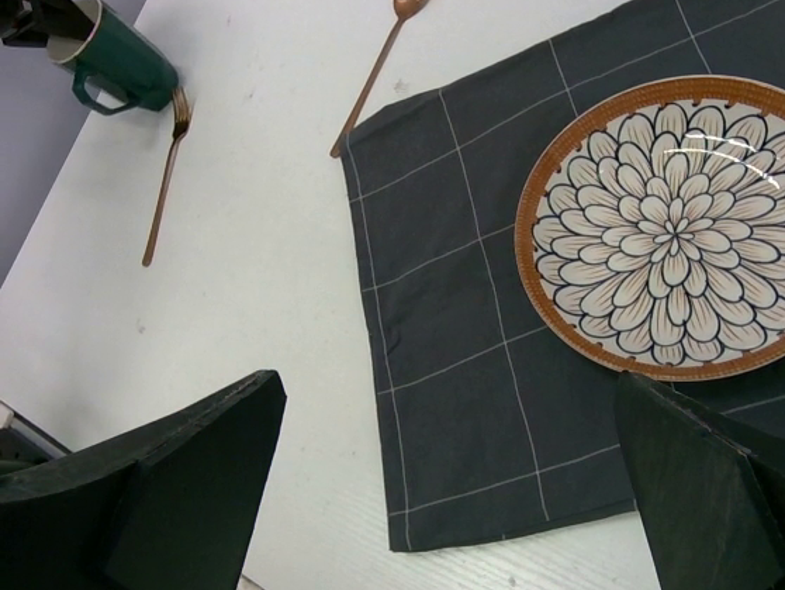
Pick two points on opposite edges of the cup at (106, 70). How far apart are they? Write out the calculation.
True size ≈ 9.8 cm
Endpoints: (80, 100), (139, 33)
Size in the image = √((139 - 80)² + (100 - 33)²) = 89 px
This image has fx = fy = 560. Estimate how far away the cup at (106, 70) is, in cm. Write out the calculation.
Distance from the camera = focal length · true size / size in the image = 560 · 9.8 / 89 = 61.7 cm
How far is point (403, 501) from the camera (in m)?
0.386
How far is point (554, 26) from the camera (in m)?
0.463
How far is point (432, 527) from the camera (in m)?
0.371
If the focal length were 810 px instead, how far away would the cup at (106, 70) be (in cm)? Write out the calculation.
Distance from the camera = focal length · true size / size in the image = 810 · 9.8 / 89 = 89.2 cm
